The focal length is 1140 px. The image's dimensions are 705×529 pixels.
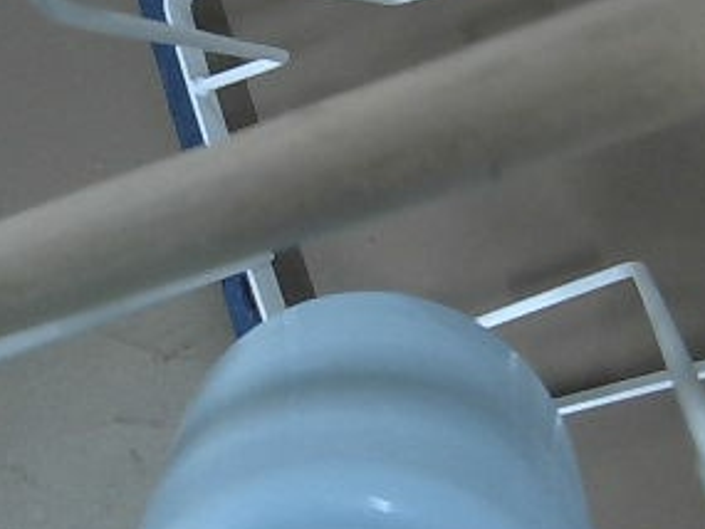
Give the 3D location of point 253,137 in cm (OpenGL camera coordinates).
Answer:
(-1.0, 1.3, -12.0)

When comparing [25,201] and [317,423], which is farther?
[25,201]

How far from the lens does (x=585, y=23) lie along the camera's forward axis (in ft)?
0.357

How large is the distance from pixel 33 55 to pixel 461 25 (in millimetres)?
122

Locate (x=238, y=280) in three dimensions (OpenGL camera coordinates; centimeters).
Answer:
(-3.1, -0.4, -30.7)

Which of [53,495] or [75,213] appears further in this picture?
[53,495]

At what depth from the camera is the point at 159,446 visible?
320mm

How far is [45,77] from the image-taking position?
1.038 feet

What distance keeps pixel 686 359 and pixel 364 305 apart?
0.125 metres

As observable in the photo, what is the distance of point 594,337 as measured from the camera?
11.07 inches

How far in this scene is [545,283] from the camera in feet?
0.929

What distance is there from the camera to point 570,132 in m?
0.109

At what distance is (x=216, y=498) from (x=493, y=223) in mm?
168

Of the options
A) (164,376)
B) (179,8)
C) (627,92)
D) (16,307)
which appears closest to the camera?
(627,92)

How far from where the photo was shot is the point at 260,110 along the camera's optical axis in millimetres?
299

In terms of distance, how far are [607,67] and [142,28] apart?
21.2 cm

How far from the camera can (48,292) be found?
12.6 centimetres

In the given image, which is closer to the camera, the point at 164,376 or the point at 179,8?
the point at 179,8

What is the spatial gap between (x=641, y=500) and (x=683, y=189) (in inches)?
3.00

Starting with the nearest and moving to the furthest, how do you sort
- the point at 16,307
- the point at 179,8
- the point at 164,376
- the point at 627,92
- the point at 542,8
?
1. the point at 627,92
2. the point at 16,307
3. the point at 542,8
4. the point at 179,8
5. the point at 164,376

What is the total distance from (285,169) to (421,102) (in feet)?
0.050

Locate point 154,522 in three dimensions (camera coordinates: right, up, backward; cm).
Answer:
(-2.4, -3.1, -13.7)

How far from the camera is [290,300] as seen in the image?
0.302m
